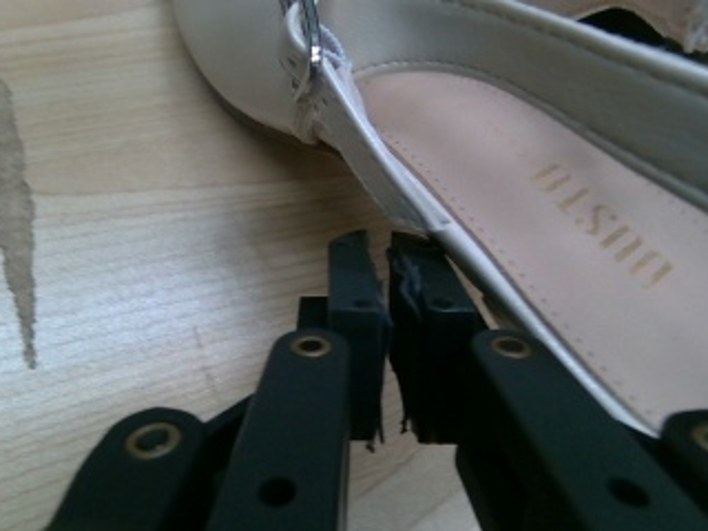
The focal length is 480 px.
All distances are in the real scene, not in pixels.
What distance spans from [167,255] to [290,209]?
3.5cm

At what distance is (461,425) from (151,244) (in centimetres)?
8.3

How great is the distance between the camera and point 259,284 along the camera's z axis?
4.87 inches

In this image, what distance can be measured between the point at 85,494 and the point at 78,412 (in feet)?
0.199

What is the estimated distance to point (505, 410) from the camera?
61mm

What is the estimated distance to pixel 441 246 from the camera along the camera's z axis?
0.091 meters

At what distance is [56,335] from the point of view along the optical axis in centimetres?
10.3

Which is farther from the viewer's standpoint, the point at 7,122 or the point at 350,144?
the point at 7,122

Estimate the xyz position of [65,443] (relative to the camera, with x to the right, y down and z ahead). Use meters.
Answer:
(-0.061, 0.038, 0.098)

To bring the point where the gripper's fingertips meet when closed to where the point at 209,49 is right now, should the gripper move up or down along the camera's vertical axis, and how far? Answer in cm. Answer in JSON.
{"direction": "up", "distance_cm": 5.7}

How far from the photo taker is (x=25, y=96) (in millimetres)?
116

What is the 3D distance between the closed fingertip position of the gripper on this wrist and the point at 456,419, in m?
0.040

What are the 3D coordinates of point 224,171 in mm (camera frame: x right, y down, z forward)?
(-35, -26, 129)

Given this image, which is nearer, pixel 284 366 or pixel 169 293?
pixel 284 366

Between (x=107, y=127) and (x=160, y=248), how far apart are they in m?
0.036

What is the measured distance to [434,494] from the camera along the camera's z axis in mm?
124

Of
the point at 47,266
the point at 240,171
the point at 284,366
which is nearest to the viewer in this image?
the point at 284,366

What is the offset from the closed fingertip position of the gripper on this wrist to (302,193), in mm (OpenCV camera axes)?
(-20, -22, 24)

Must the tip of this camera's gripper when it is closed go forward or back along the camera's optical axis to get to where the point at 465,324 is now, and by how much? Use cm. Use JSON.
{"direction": "back", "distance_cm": 3.4}

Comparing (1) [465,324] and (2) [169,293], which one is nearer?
(1) [465,324]

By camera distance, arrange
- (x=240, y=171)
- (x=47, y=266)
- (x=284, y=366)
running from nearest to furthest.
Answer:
(x=284, y=366)
(x=47, y=266)
(x=240, y=171)

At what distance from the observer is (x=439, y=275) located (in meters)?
0.087

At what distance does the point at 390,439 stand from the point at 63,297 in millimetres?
86

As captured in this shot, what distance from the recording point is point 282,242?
0.424ft

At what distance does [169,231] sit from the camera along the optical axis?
119 millimetres

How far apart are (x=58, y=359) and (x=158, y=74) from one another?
0.080 meters

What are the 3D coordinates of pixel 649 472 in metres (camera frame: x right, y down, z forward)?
(0.030, 0.021, 0.051)
